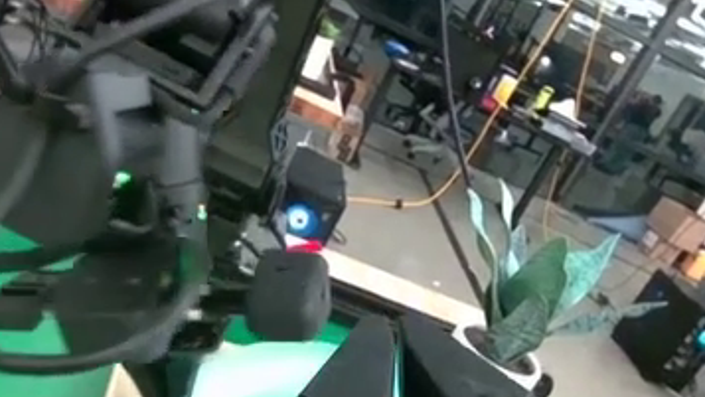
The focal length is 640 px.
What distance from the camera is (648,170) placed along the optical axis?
14.449 ft

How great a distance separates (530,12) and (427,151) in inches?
40.90

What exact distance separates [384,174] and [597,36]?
1607mm

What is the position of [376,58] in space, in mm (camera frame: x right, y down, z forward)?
(136, -800, 3756)

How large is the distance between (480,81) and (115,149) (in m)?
3.562

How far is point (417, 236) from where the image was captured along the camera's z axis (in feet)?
10.735

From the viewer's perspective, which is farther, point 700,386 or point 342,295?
point 700,386

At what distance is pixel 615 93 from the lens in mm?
4222

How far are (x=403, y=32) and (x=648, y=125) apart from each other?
1.800 m

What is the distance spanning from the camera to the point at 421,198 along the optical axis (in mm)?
3782

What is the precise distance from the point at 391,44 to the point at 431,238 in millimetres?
1148

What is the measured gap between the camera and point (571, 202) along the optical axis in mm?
4479

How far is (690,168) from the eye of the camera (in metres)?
4.395

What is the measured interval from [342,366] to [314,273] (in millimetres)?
250

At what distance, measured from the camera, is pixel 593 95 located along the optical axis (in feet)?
13.837

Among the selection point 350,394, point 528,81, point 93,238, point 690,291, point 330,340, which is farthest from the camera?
point 528,81

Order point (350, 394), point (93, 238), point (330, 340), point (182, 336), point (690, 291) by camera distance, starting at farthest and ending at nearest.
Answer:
point (690, 291), point (330, 340), point (182, 336), point (93, 238), point (350, 394)

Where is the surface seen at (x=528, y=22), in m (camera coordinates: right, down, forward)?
(1.081, -1.075, 4.026)

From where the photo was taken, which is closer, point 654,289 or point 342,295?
point 342,295

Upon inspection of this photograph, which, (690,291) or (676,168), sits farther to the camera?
(676,168)

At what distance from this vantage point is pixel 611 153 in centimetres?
436.0

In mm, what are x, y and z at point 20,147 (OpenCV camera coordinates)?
(-131, -20, 253)

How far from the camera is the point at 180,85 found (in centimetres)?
28.7
